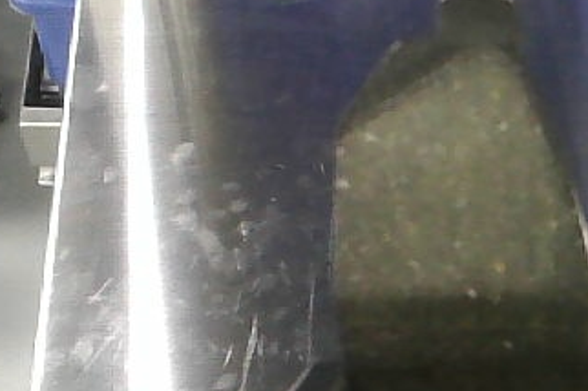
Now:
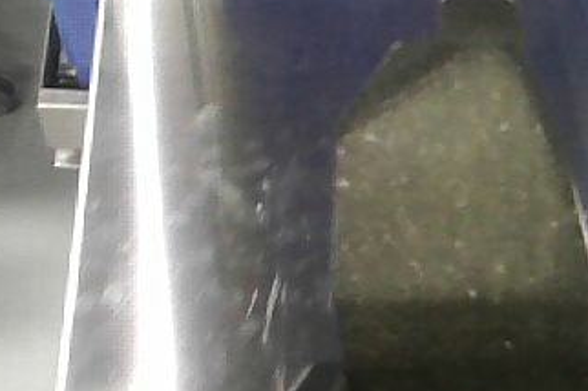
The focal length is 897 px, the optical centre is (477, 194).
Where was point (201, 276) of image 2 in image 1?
[176, 327]
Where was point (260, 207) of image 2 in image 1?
[237, 252]
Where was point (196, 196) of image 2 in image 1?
[171, 241]
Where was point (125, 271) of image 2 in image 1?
[95, 324]
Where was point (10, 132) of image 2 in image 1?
out of view
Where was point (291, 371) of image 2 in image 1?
out of view
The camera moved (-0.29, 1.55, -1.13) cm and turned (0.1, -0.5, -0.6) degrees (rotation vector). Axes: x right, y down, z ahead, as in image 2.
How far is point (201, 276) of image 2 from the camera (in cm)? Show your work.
Same point in image 1: (176, 327)
Lens distortion: small
With the camera's turn undone = (176, 327) rotated by (-0.1, 0.5, 0.6) degrees = (183, 325)
Disparity in y = 325 − 276 = 49 px
Pixels from centre = 325 − 194 = 131 px
Depth = (focal length × move down − pixels from centre × move ahead) ÷ disparity = (897 × 1.55 − 131 × (-1.13)) ÷ 49 = (1390.35 − (-148.03)) ÷ 49 = 1538.38 ÷ 49 = 31.4 cm
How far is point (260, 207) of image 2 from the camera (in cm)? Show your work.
Same point in image 1: (237, 252)
Lens distortion: small
With the camera's turn undone = (237, 252) rotated by (-0.1, 0.5, 0.6) degrees = (245, 251)
Disparity in y = 251 − 207 = 44 px
Pixels from centre = 251 − 194 = 57 px
Depth = (focal length × move down − pixels from centre × move ahead) ÷ disparity = (897 × 1.55 − 57 × (-1.13)) ÷ 44 = (1390.35 − (-64.41)) ÷ 44 = 1454.76 ÷ 44 = 33.1 cm
